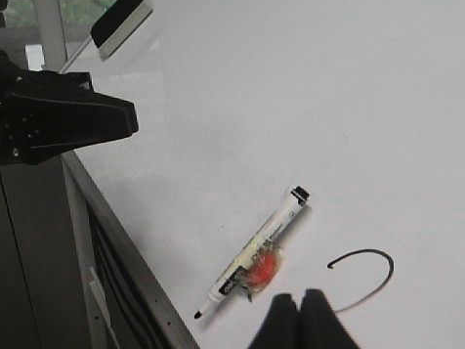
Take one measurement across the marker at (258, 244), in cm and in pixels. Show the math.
True span ≈ 13.3 cm
Opposite edges: (198, 318), (304, 190)
Span in the image = sqrt((304 - 198)^2 + (318 - 190)^2) = 166 px
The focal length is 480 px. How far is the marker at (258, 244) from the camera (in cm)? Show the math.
Depth = focal length * true span / span in the image = 480 * 13.3 / 166 = 38.5 cm
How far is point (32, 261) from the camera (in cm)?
102.3
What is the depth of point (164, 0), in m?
0.738
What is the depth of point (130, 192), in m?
0.554
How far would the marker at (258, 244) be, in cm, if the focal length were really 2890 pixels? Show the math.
Depth = focal length * true span / span in the image = 2890 * 13.3 / 166 = 231.5 cm
